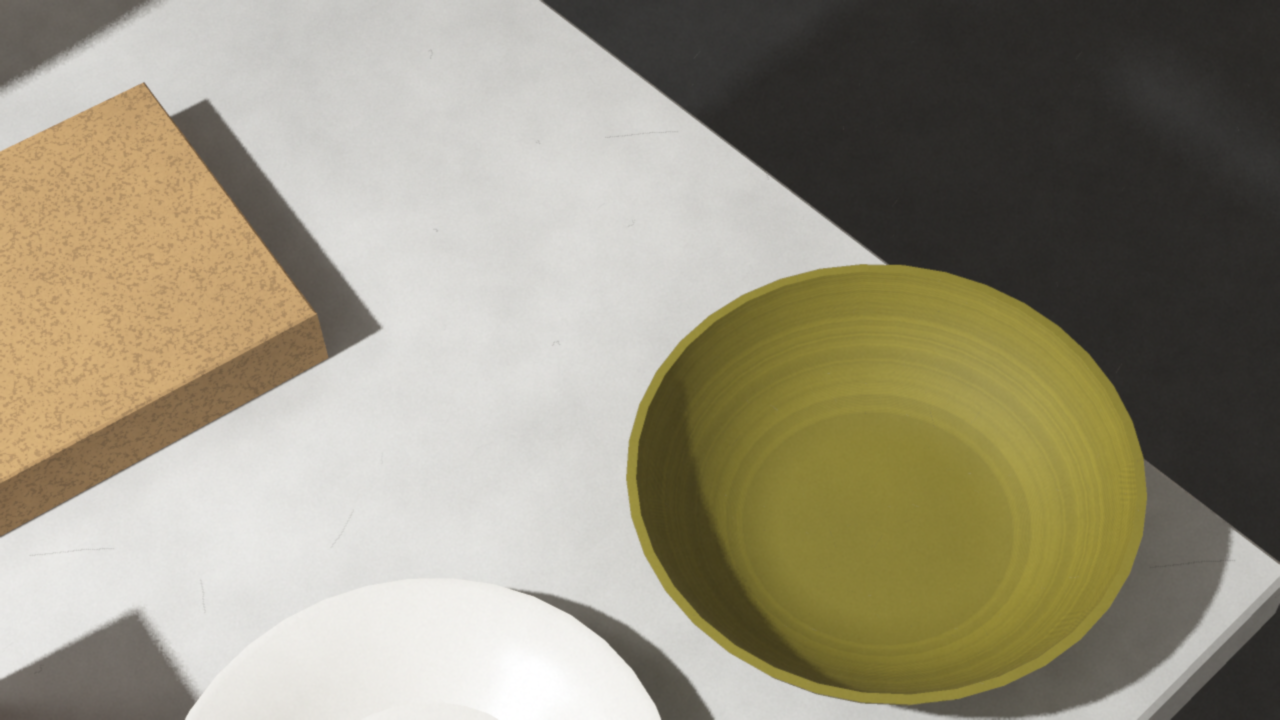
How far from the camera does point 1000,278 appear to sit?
5.652 feet

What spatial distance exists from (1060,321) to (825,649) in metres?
1.12

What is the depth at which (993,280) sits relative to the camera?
1.72 meters

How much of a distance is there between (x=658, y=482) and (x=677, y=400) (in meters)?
0.03

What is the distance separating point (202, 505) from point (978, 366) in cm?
25.1

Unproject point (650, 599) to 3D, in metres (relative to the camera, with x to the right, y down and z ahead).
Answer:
(0.003, 0.073, 0.638)

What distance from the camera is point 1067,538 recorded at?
0.63m

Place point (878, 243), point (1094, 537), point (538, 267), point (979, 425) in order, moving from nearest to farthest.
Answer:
1. point (1094, 537)
2. point (979, 425)
3. point (538, 267)
4. point (878, 243)

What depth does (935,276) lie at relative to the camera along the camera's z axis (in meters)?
0.66

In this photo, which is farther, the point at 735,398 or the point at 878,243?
the point at 878,243

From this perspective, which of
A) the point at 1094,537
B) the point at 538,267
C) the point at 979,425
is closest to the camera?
the point at 1094,537

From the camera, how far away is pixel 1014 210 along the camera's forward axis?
176.4 cm

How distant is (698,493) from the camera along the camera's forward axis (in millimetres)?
644

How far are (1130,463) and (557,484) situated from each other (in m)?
0.18

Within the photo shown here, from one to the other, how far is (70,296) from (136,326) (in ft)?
0.09

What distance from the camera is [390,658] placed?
0.62 meters

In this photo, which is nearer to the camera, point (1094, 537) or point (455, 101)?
point (1094, 537)

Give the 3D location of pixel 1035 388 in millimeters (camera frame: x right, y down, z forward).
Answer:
(124, 9, 654)

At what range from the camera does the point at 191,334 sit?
0.67m

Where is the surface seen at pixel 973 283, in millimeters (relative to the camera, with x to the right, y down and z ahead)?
(105, -24, 658)

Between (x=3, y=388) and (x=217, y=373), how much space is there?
6.7 centimetres

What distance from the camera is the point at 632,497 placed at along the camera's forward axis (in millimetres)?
616
